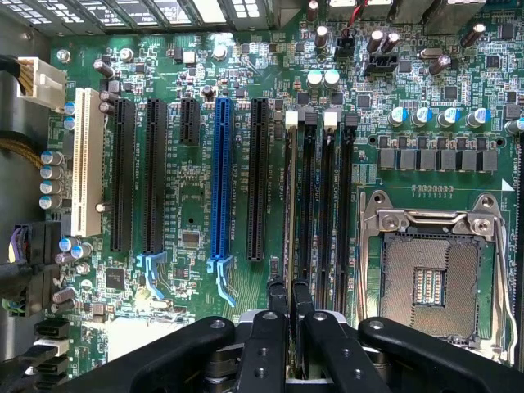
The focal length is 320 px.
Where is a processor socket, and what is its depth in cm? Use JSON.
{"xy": [430, 279], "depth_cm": 17.4}
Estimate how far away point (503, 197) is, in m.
0.170
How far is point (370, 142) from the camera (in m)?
0.179
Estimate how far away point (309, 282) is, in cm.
18.1
